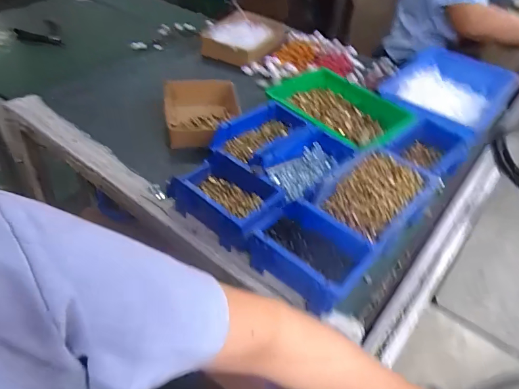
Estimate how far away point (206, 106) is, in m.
0.774
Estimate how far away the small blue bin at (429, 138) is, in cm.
71.5
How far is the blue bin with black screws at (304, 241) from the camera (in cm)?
54.1
